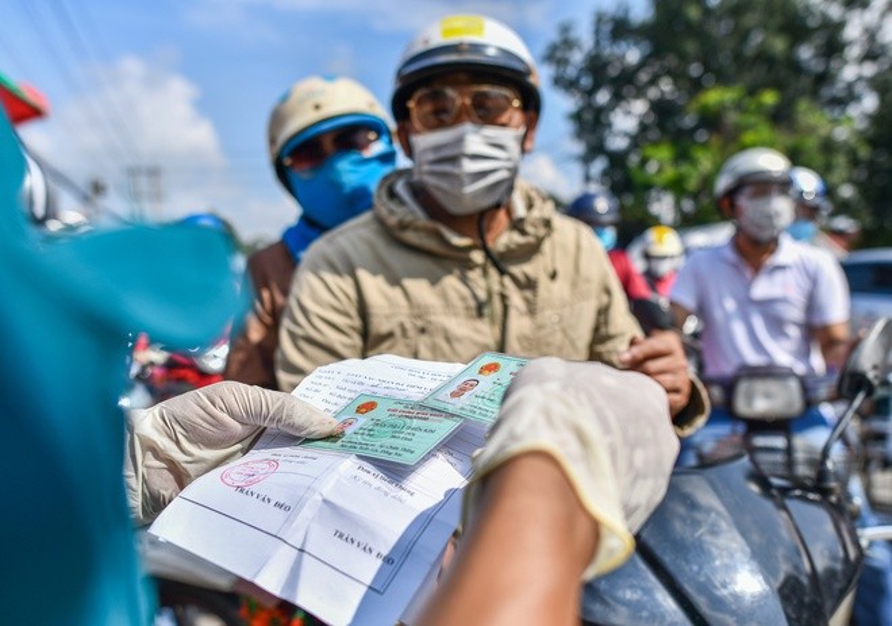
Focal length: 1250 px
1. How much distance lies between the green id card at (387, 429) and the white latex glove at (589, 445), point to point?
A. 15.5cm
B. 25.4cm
A
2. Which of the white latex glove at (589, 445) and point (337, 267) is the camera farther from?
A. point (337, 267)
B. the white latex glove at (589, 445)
A
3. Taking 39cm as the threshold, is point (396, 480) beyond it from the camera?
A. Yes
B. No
A
